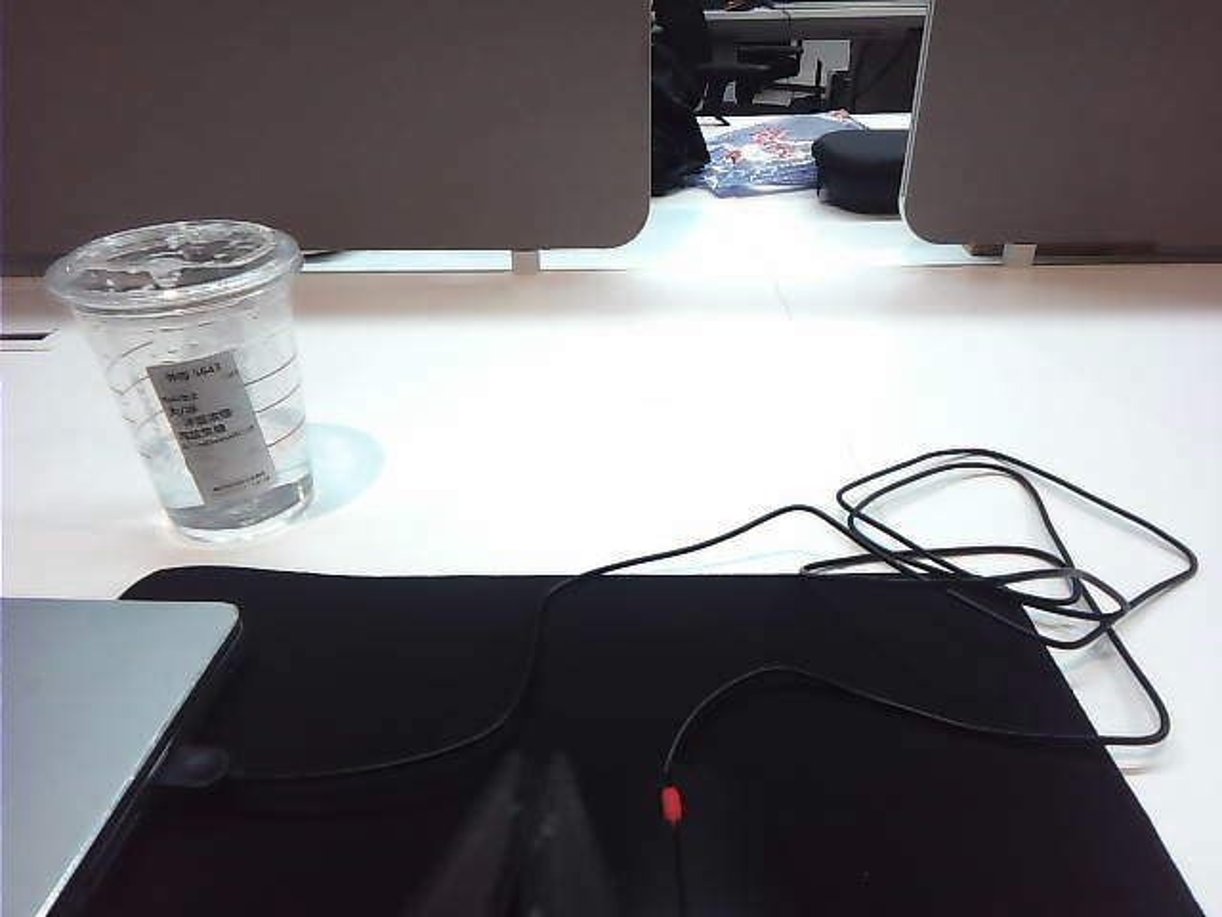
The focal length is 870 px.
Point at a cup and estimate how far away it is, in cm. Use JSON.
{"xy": [180, 304], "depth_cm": 32.8}
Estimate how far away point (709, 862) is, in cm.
24.0
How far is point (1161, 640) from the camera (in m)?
0.326
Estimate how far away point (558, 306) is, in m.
0.647
